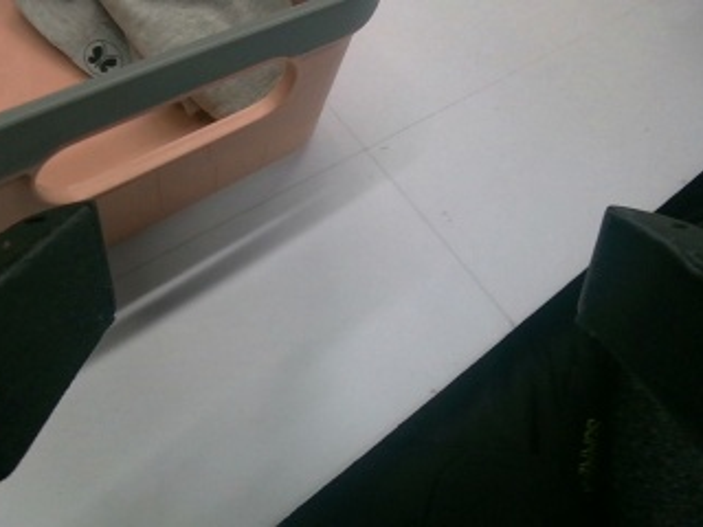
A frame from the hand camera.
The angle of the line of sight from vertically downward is 29°.
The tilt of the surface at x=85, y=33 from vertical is 67°.
